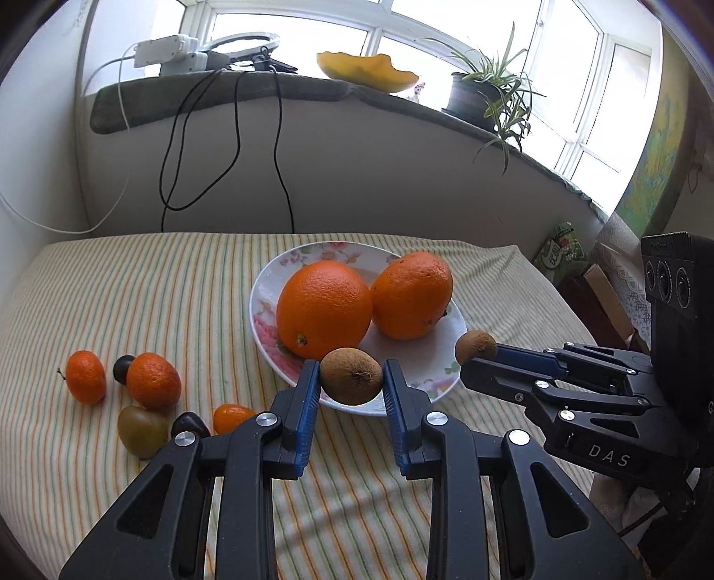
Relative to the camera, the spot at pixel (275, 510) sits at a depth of 11.4 cm.
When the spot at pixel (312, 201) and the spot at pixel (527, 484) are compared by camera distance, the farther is the spot at pixel (312, 201).
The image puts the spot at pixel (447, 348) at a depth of 21.0 cm.
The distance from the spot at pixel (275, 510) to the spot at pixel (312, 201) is 43.4 cm.
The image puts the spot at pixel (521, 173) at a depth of 50.6 cm.
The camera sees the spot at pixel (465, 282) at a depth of 33.3 cm.
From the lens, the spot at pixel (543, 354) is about 13.6 cm away.
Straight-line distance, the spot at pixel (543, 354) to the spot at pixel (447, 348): 8.5 cm.
